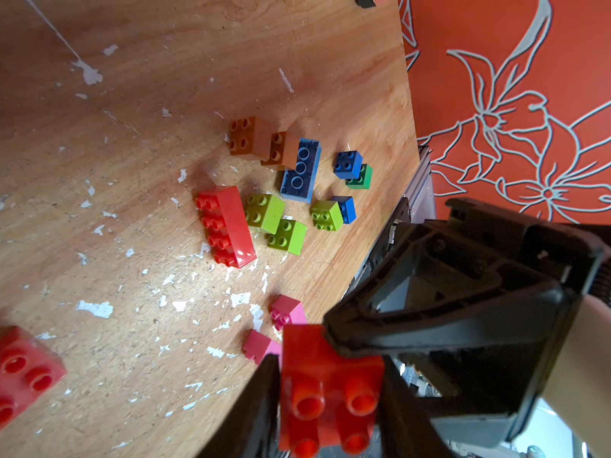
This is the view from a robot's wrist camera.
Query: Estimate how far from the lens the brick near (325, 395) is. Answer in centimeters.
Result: 7.9 centimeters, roughly.
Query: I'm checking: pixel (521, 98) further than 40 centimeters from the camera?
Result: yes
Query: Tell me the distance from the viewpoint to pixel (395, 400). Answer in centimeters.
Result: About 7.0 centimeters from the camera.
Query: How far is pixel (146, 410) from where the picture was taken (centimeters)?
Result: 21.2 centimeters or so.
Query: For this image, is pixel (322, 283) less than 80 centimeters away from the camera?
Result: yes
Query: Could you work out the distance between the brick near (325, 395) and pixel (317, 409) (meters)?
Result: Straight line: 0.004 meters.
